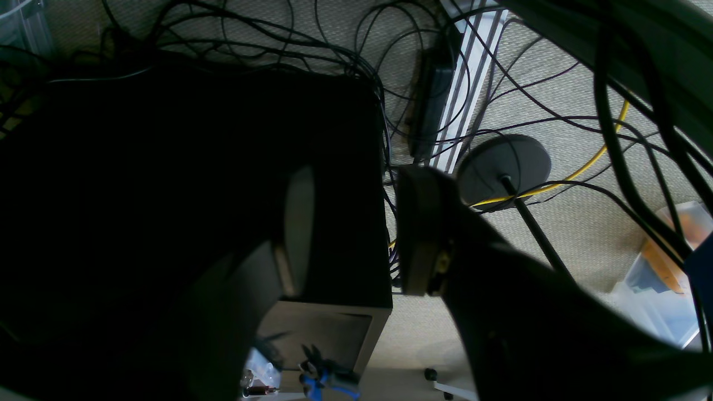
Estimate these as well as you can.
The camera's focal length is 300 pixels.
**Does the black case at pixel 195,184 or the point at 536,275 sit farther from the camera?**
I'd go with the black case at pixel 195,184.

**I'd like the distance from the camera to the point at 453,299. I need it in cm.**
That's 8.6 centimeters.

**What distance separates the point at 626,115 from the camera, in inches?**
Depth: 26.6 inches.

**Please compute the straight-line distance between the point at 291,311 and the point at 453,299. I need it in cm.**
Just about 20.3 centimeters.

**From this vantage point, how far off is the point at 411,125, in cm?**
It's roughly 62.8 centimeters from the lens.

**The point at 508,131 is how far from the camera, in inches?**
Roughly 26.6 inches from the viewpoint.

